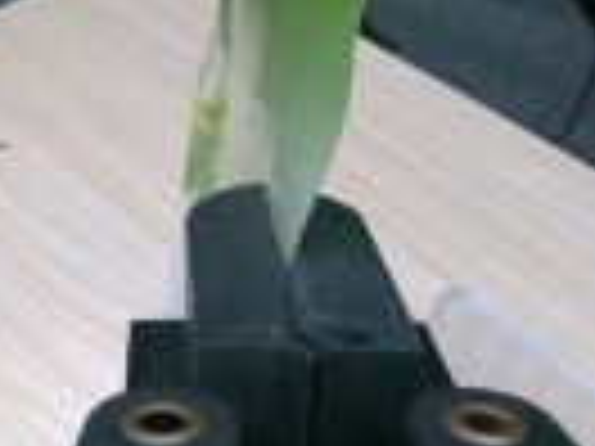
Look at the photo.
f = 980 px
1. For the surface at (376, 232) and the surface at (561, 78), whose distance to the camera is larger? Answer in a sentence.
I'd go with the surface at (561, 78).
2. I'd like the distance from the camera to the surface at (475, 272). Answer in cm. Answer in a sentence.
The depth is 48.6 cm.
3. how far away is the surface at (6, 105) from the camera in this shot
Answer in cm. Answer in a sentence.
It's roughly 55.3 cm from the lens.
4. So how far away from us is the surface at (502, 376) in this picture? Answer in cm. Answer in a sentence.
I'd estimate 36.5 cm.
